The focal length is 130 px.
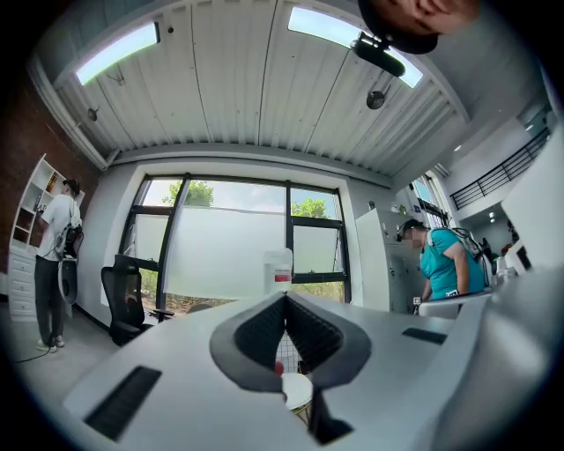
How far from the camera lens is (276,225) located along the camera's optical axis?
75.25 inches

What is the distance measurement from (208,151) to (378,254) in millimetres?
2576

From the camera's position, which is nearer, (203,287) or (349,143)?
(203,287)

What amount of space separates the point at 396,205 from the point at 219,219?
8.289 feet

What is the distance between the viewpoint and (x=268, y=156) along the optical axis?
5.799 ft

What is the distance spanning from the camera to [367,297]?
1334 mm

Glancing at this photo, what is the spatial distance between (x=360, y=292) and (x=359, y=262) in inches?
15.16

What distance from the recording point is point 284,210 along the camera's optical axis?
78.93 inches

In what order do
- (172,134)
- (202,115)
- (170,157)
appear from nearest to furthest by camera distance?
1. (202,115)
2. (172,134)
3. (170,157)

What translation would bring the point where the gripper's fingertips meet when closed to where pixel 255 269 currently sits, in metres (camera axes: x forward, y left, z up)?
(1.555, 0.337, -0.517)

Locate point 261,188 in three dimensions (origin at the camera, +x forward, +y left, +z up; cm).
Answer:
(207.2, 30.6, 58.7)

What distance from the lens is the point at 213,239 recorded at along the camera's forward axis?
1688mm

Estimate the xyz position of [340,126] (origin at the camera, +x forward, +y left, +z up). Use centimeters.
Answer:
(142.2, -79.4, 131.1)

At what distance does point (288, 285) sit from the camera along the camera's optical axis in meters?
1.078

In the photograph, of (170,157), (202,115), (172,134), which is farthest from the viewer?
(170,157)

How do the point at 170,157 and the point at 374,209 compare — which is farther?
the point at 170,157

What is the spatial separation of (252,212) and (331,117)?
1673 millimetres

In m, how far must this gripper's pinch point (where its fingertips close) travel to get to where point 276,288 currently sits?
1.027

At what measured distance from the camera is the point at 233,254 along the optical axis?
1.677 m

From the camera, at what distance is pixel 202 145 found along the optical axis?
162.8 cm

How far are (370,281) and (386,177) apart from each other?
7.029 ft

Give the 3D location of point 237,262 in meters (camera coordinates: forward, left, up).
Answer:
(1.650, 0.559, -0.490)

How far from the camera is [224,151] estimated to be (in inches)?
65.18

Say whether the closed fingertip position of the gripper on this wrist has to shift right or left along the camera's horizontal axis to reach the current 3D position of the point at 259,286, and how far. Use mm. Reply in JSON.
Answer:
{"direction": "left", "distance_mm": 275}

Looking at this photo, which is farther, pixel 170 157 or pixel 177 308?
pixel 170 157

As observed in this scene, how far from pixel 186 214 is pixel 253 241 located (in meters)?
1.093

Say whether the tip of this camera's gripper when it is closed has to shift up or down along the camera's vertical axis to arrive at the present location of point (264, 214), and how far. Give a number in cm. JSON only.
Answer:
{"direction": "up", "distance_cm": 21.5}
